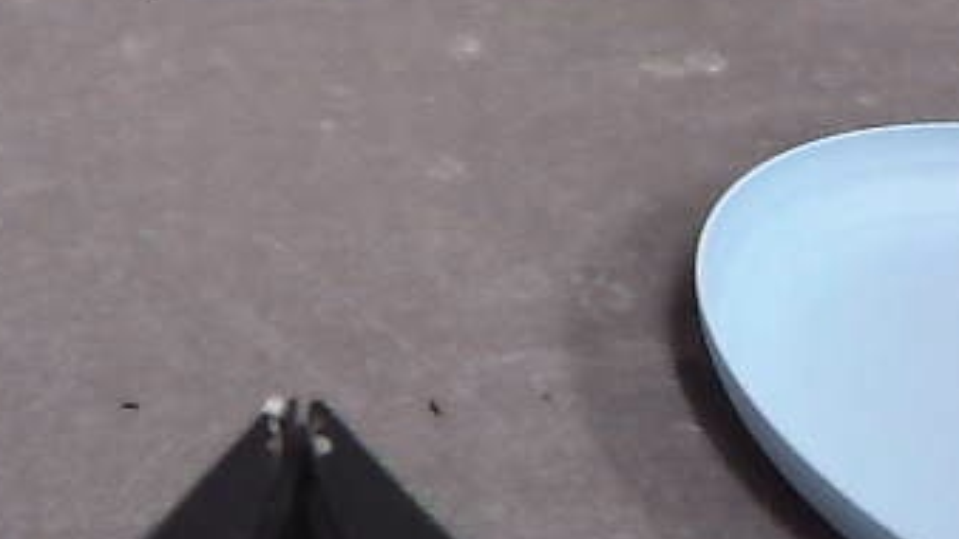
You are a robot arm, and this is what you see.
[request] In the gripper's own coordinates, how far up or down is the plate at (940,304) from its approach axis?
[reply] Shift 7.6 centimetres down.
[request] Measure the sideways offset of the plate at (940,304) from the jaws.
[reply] Something like 16.8 centimetres to the right.
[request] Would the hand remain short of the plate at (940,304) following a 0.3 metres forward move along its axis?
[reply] no
